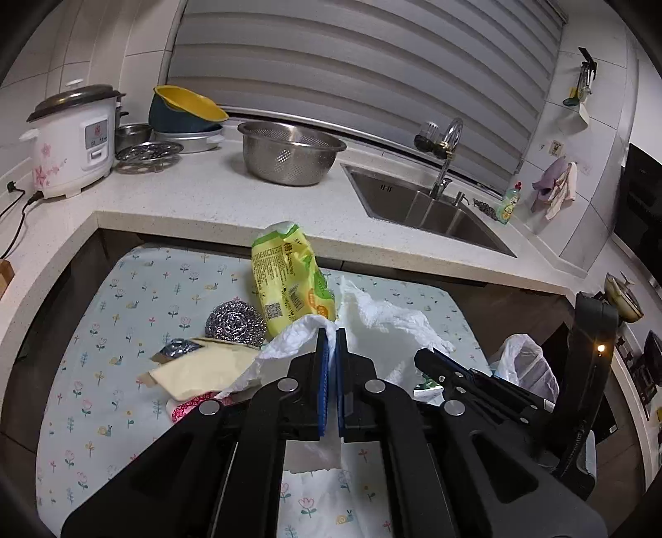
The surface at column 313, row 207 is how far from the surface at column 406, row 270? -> Approx. 23.1 centimetres
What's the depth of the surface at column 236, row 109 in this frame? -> Approx. 74.1 centimetres
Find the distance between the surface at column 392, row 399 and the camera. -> Approx. 7.1 centimetres
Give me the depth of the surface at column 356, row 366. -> Approx. 9.5 centimetres
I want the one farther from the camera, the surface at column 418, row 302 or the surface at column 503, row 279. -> The surface at column 503, row 279
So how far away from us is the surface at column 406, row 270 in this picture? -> Approx. 50.8 centimetres
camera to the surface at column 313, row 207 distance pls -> Approx. 51.1 centimetres
